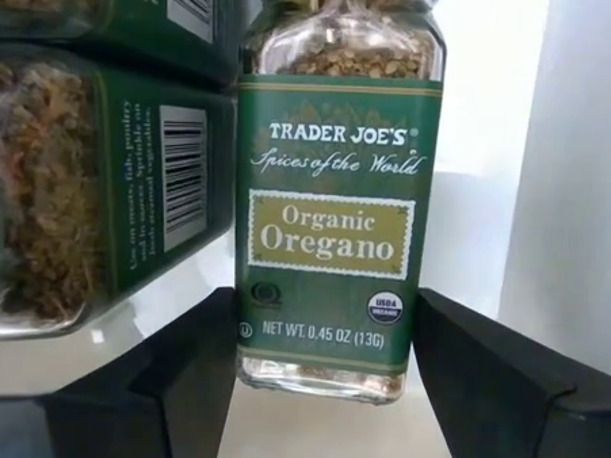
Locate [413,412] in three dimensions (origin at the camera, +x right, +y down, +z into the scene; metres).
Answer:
(0.035, 0.059, 0.141)

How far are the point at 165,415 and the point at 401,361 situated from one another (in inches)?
2.11

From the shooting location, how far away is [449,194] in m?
0.123

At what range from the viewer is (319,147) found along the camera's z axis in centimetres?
8.3

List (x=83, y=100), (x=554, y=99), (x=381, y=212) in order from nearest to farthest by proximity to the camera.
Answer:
(x=83, y=100) < (x=381, y=212) < (x=554, y=99)

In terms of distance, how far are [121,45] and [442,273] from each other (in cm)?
10.0

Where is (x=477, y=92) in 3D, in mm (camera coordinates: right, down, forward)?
(45, -35, 117)

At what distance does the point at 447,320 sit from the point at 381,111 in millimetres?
42

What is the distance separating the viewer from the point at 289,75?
8.1cm

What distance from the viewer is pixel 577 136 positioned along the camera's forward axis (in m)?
0.117

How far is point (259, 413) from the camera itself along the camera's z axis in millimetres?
147

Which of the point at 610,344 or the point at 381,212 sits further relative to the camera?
the point at 610,344

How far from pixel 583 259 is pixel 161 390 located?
0.385 feet

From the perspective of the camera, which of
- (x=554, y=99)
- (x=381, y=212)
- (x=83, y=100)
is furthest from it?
(x=554, y=99)

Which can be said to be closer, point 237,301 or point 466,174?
point 237,301

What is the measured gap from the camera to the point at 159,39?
77 millimetres

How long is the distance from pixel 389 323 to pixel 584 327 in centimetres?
7.4

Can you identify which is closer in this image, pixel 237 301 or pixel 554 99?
pixel 237 301

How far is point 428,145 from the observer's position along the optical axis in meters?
0.083

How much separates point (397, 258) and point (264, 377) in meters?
0.039

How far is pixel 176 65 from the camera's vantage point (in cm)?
8.8

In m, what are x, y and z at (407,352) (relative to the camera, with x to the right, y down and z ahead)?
(0.022, 0.027, 0.094)

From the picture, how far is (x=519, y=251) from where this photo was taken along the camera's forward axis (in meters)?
0.125
